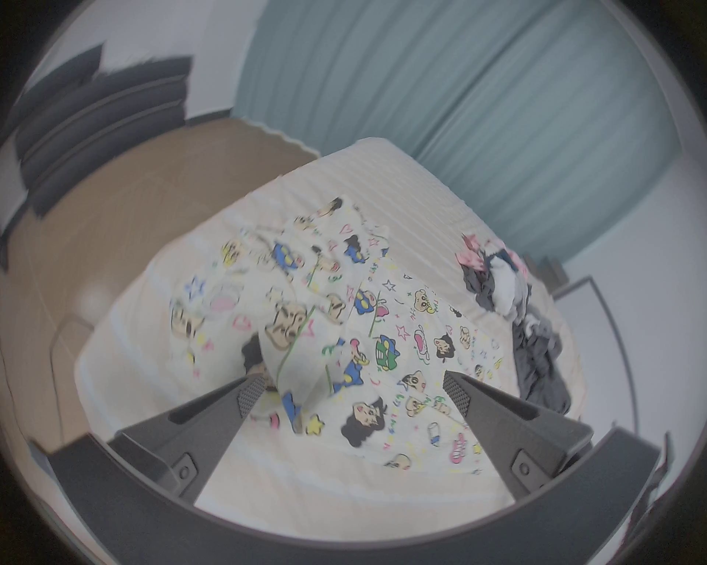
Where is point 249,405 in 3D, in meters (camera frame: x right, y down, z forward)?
(-0.052, 0.062, 0.078)

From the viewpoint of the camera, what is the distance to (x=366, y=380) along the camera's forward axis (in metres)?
0.23

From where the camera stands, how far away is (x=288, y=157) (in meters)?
1.23

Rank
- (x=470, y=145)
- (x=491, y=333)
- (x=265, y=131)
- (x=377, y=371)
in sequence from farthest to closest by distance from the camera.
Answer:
(x=265, y=131) → (x=470, y=145) → (x=491, y=333) → (x=377, y=371)

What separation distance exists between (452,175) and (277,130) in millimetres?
1478

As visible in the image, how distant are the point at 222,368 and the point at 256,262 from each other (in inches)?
5.75

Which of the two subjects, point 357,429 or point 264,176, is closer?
point 357,429

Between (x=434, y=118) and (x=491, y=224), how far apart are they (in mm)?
926

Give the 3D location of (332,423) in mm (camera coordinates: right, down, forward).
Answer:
(-23, 158, 183)

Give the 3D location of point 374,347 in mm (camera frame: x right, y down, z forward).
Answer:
(30, 92, 262)

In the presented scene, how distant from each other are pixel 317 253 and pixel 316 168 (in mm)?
307

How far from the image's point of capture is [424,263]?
1.463ft

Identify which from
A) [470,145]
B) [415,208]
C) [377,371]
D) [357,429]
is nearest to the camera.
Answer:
[357,429]

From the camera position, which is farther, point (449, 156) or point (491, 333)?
point (449, 156)

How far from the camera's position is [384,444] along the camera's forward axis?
19.2 centimetres

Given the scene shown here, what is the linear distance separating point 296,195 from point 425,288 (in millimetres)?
326

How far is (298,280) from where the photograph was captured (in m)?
0.26

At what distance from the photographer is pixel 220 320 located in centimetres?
17.3

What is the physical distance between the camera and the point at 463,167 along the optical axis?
1098 mm

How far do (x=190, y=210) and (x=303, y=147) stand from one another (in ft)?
3.68

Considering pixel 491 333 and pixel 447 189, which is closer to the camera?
pixel 491 333

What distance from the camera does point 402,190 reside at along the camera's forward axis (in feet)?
2.07

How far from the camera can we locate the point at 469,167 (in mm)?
1079
